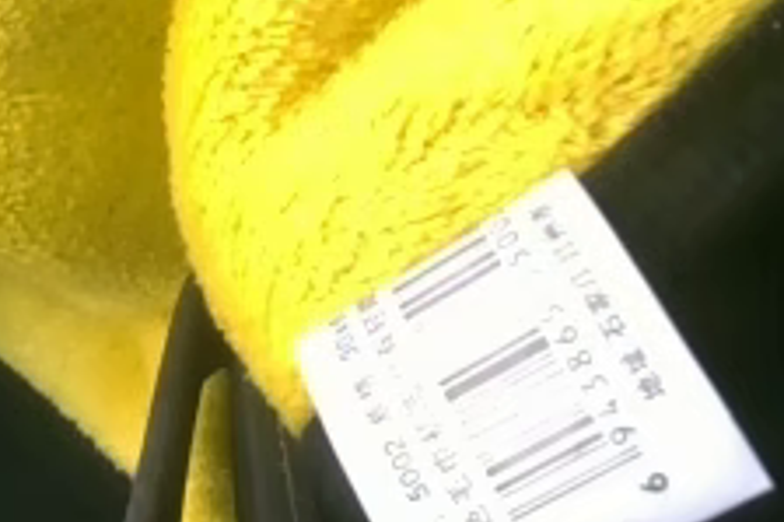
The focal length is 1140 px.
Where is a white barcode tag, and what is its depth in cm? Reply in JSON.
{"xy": [537, 443], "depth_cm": 7.6}
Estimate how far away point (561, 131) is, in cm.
8.7
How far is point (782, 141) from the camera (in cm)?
8.6
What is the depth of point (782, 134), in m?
0.09
